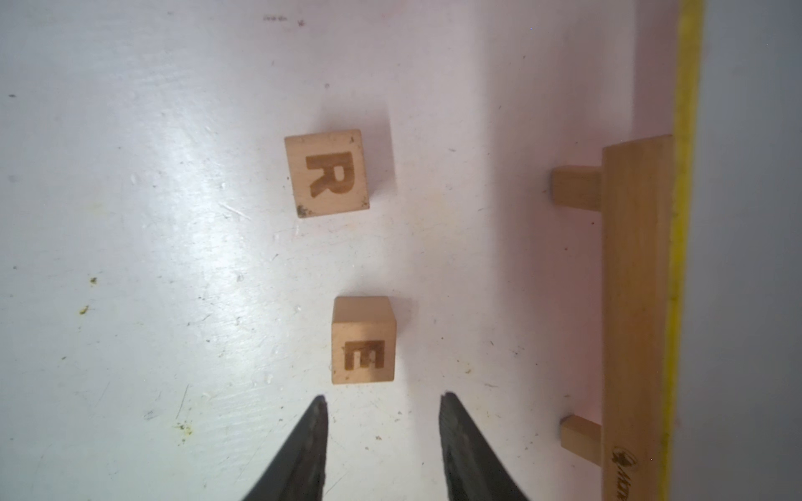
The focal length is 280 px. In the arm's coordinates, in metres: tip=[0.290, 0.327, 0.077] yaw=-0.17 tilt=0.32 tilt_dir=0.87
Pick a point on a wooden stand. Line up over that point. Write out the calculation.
Wooden stand: pixel (625, 188)
Going straight down, the gripper lands at: (378, 352)
Offset right in the picture ≈ 0.098 m
Offset up in the picture ≈ 0.070 m
Picture right, in the arm's axes = (cos(yaw), sin(yaw)) = (cos(-0.17), sin(-0.17)) = (0.986, -0.169)
Picture up, in the arm's axes = (-sin(yaw), cos(yaw)) = (0.169, 0.986)
Move = offset right * picture right + offset up * picture up = 0.098 * (0.986, -0.169) + 0.070 * (0.169, 0.986) = (0.108, 0.052) m
New position = tip + move = (0.290, 0.327) + (0.108, 0.052) = (0.398, 0.379) m
Length of the move = sqrt(0.108^2 + 0.052^2) = 0.120 m
Lined up already (within 0.02 m)? 0.120 >= 0.02, so no
